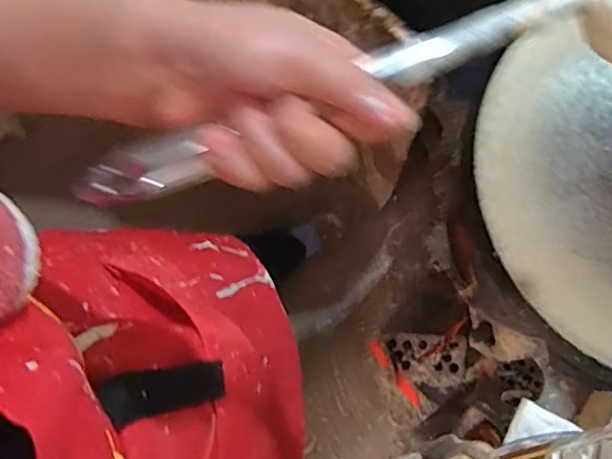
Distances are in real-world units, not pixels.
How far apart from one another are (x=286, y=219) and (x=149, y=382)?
92.6cm

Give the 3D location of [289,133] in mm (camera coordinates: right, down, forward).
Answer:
(-6, -40, 235)

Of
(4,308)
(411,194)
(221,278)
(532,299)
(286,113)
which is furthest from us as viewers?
(411,194)

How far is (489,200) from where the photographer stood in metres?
0.502

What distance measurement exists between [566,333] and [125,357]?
0.353m

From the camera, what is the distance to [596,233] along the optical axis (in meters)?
0.478

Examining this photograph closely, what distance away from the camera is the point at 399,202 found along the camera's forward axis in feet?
4.603

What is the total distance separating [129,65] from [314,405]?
3.990ft

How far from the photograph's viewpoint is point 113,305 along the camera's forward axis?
19.98 inches

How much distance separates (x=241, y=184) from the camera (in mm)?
254

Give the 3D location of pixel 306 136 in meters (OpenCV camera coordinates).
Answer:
(0.001, -0.039, 0.237)

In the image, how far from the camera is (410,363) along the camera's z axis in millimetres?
1263

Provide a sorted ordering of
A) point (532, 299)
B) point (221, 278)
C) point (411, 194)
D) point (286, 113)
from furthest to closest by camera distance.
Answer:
point (411, 194) → point (221, 278) → point (532, 299) → point (286, 113)

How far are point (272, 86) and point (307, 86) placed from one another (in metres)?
0.014

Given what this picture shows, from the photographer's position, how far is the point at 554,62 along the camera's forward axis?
50.3 centimetres

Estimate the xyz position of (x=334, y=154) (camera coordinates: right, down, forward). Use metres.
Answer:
(0.013, -0.033, 0.245)

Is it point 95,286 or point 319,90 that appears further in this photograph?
point 95,286

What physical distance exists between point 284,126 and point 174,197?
1.088 m

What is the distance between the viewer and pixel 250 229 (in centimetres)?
131.8

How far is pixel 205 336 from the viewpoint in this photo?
1.773 feet

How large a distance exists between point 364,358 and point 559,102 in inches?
38.58

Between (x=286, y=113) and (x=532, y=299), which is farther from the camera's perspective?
(x=532, y=299)
